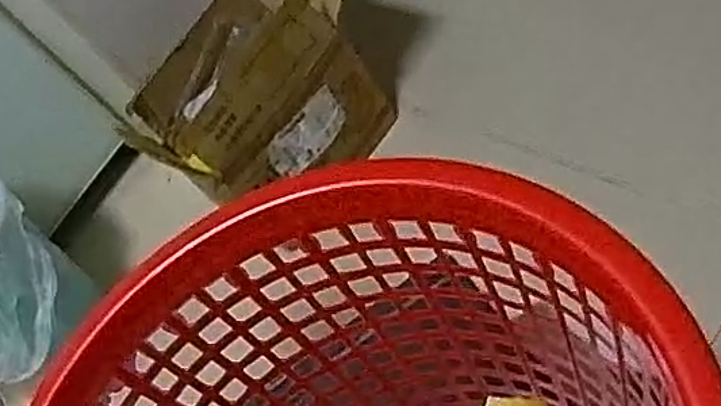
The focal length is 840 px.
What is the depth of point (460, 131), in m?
1.128
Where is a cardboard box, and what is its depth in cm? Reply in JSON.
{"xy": [259, 98], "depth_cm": 104.1}
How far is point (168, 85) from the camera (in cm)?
111.2
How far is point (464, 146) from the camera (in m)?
1.109
